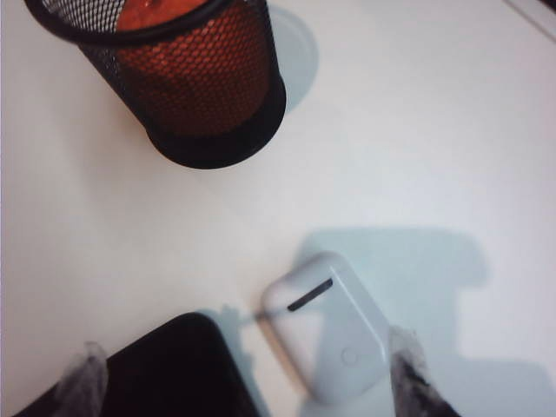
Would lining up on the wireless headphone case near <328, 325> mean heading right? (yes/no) yes
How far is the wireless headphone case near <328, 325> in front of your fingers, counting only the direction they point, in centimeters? 5.4
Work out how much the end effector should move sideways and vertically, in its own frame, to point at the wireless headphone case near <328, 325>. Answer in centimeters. 2.7 right, then 4.7 down
